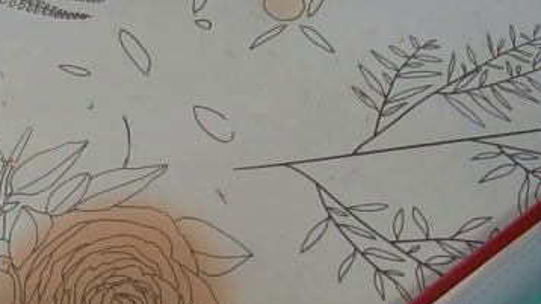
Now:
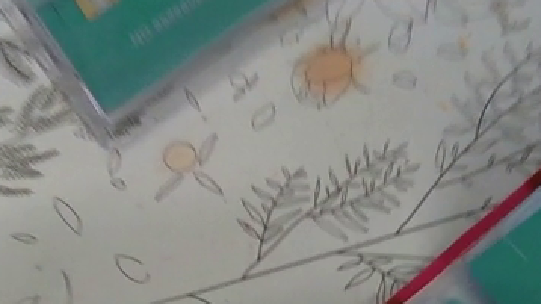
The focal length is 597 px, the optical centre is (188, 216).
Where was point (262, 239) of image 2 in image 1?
[380, 112]
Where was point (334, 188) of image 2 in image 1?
[472, 67]
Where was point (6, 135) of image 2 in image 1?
out of view
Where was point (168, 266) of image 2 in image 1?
[260, 128]
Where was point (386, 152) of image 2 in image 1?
[536, 36]
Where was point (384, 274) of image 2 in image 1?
[528, 172]
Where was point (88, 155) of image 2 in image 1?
out of view
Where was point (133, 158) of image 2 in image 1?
out of view
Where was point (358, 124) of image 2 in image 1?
[505, 0]
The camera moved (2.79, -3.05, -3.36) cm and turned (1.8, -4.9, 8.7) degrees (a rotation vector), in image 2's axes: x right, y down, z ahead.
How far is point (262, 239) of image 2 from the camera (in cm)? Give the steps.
Match in image 1: (380, 112)
Lens distortion: small
Corrected for the turn = (380, 112) rotated by (-1.8, 4.9, -8.7) degrees = (419, 96)
Disparity in x = 419 − 262 = 157 px
Pixels from centre = 419 − 188 = 231 px
Depth = (focal length × move right − pixels from centre × move ahead) / disparity = (597 × 2.79 − 231 × (-3.36)) / 157 = (1665.63 − (-776.16)) / 157 = 2441.79 / 157 = 15.6 cm
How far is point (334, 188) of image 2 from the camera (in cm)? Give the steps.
Match in image 1: (472, 67)
Lens distortion: small
Corrected for the turn = (472, 67) rotated by (-1.8, 4.9, -8.7) degrees = (509, 34)
Disparity in x = 509 − 334 = 175 px
Pixels from centre = 509 − 188 = 321 px
Depth = (focal length × move right − pixels from centre × move ahead) / disparity = (597 × 2.79 − 321 × (-3.36)) / 175 = (1665.63 − (-1078.56)) / 175 = 2744.19 / 175 = 15.7 cm
